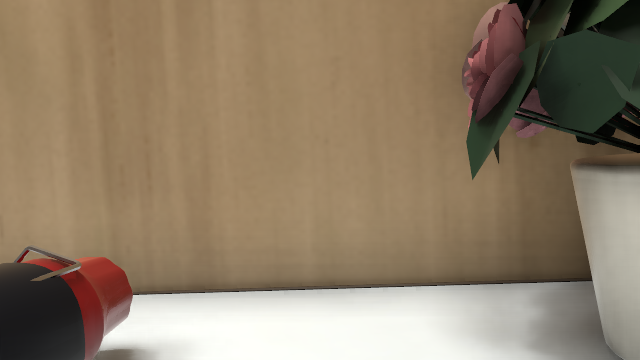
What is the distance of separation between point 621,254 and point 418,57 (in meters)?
0.127

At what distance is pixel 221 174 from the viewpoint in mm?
251

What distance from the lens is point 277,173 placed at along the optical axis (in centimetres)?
24.9

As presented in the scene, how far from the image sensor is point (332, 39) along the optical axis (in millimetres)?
242

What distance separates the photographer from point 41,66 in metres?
0.253

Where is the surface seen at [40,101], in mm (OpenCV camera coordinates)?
(-136, -38, 255)

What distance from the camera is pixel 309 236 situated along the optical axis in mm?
250

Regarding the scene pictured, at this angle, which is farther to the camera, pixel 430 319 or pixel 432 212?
pixel 432 212

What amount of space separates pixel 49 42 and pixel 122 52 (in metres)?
0.036

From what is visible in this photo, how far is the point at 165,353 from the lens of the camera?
7.18 inches

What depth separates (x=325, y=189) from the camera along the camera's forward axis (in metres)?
0.248

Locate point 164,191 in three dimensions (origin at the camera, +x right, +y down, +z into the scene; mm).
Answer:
(-75, 6, 254)

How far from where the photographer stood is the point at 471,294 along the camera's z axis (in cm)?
23.0

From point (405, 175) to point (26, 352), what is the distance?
0.556 ft

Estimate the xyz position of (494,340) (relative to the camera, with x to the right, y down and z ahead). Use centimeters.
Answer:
(5.9, 5.5, 17.9)

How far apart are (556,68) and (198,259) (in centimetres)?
18.2

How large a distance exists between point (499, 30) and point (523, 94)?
2.1 centimetres

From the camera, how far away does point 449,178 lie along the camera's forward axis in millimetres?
243

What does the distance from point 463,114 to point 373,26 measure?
5.8cm

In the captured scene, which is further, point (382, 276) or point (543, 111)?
point (382, 276)
